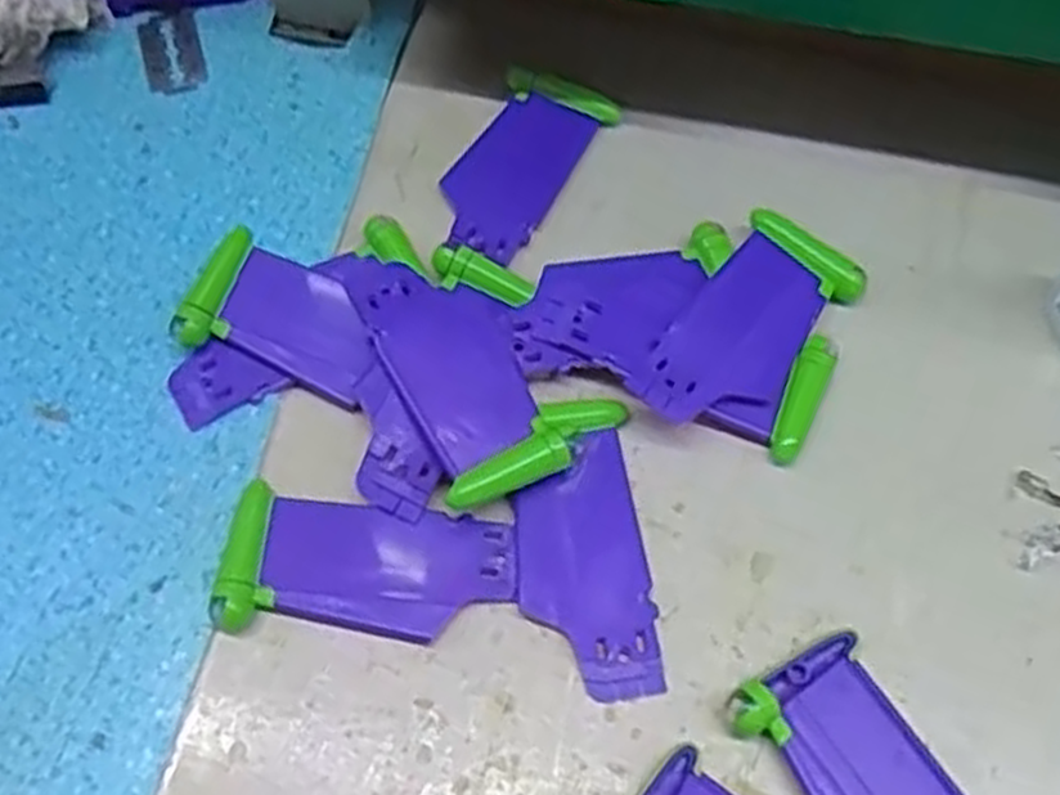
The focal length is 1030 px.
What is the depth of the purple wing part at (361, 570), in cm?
29.8
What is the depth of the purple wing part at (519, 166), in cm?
36.7
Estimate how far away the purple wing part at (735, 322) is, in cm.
33.0
